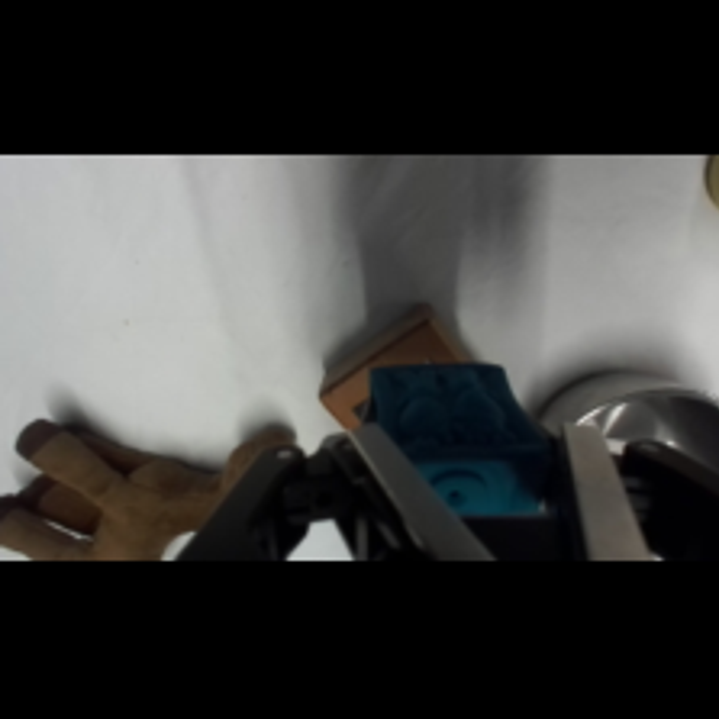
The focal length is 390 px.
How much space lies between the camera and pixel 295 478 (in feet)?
0.35

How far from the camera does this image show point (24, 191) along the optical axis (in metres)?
0.24

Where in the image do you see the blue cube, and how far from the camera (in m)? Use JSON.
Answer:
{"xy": [459, 449], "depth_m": 0.119}

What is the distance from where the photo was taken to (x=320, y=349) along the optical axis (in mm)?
271

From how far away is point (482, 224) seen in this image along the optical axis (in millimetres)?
238

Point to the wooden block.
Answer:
[398,359]

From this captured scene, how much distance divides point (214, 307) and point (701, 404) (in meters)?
0.31

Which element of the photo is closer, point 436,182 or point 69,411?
point 436,182

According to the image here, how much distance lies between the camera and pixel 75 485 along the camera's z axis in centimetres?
27.0

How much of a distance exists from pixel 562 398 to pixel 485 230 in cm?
12.8

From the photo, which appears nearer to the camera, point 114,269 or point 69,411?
point 114,269

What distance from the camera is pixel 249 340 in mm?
271

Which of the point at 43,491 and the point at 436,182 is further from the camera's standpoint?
the point at 43,491

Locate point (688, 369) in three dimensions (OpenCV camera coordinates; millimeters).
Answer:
(225, 7, 265)

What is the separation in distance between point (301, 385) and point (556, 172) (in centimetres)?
20.9

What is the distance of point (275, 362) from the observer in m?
0.28

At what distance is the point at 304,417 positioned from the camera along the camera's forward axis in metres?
0.29

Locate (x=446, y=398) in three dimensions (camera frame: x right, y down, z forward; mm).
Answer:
(31, 14, 137)
